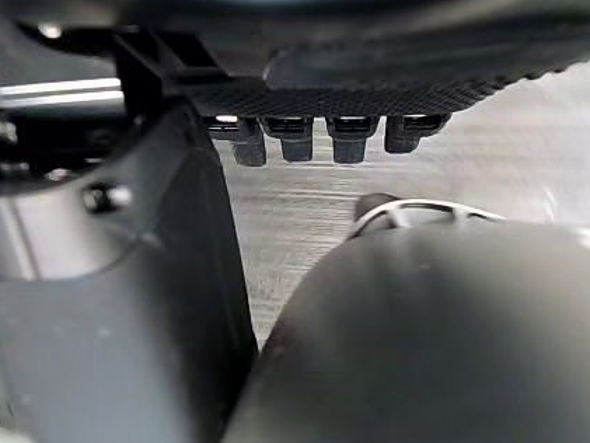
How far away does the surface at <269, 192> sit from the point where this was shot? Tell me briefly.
The surface at <269, 192> has a depth from the camera of 64.1 centimetres.
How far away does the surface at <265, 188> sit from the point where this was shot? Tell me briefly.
The surface at <265, 188> has a depth from the camera of 64.2 centimetres.
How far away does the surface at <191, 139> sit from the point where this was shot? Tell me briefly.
The surface at <191, 139> has a depth from the camera of 6.1 centimetres.
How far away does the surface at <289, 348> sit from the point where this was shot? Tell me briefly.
The surface at <289, 348> has a depth from the camera of 8.9 centimetres.
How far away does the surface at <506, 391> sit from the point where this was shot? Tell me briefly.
The surface at <506, 391> has a depth from the camera of 7.2 centimetres.
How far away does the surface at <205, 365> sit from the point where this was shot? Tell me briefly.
The surface at <205, 365> has a depth from the camera of 6.3 centimetres.
